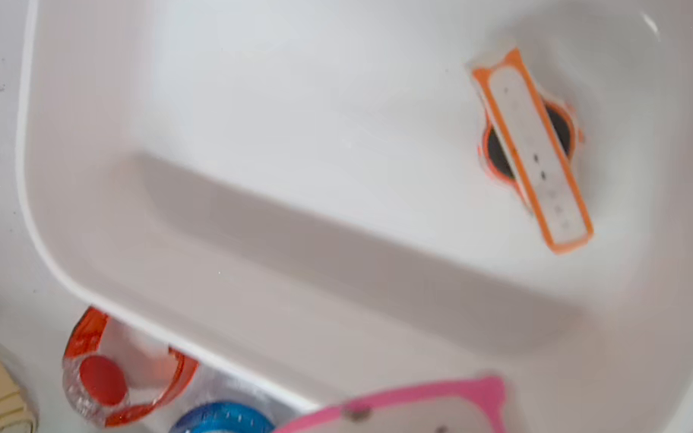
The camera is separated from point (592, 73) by 19.5 centimetres.
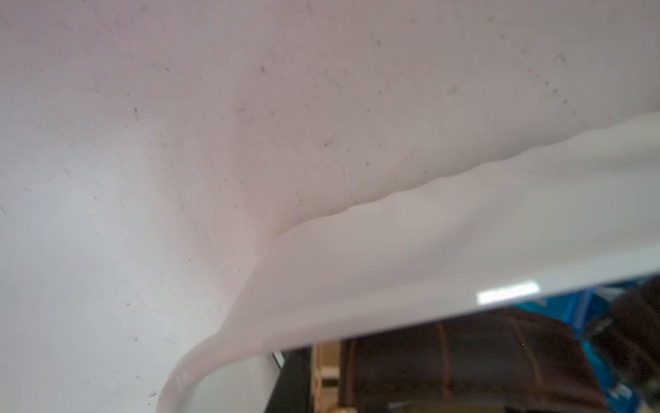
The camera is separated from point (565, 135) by 9.9 centimetres.
